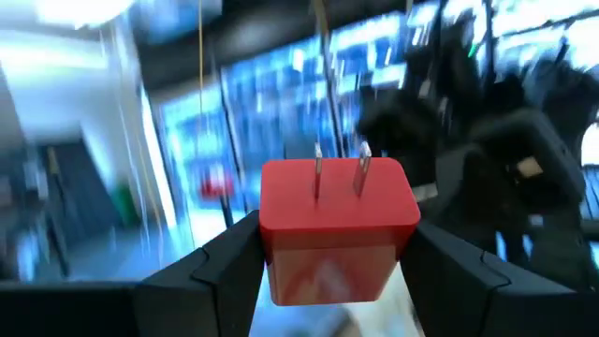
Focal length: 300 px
**How much jaw opening does the red plug-shaped block require? I need it in m. Reply in plain English.**
My estimate is 0.044 metres.

